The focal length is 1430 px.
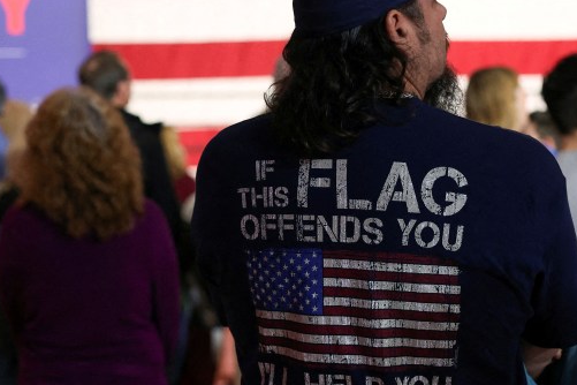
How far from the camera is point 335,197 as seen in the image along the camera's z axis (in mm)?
1897

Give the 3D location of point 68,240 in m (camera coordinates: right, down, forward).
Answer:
(-0.55, 0.12, 3.57)

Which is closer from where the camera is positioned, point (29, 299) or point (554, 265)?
point (554, 265)

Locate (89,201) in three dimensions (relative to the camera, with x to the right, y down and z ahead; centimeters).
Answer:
(-50, 2, 357)

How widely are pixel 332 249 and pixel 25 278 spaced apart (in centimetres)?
182

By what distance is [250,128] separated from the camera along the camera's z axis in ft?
6.63

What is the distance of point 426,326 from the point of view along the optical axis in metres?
1.86

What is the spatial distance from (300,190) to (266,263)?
0.12 meters

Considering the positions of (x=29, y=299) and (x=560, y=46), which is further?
(x=560, y=46)

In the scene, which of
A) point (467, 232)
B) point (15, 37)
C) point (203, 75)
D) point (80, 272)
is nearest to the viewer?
point (467, 232)

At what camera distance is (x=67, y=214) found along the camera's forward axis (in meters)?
3.57

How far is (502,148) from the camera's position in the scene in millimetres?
1859

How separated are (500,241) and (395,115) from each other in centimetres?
21

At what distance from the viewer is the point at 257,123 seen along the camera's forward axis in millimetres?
2024

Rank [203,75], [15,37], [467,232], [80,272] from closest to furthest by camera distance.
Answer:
[467,232] → [80,272] → [15,37] → [203,75]

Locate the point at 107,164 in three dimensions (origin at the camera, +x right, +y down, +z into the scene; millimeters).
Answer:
(-462, -72, 3644)

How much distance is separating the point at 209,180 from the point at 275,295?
21 cm

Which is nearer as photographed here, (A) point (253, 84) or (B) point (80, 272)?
(B) point (80, 272)

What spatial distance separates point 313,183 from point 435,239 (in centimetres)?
18

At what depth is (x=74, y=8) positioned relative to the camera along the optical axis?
843 centimetres

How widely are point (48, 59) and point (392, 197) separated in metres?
6.70

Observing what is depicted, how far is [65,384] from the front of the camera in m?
3.55

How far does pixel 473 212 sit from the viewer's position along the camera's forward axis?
1842 mm
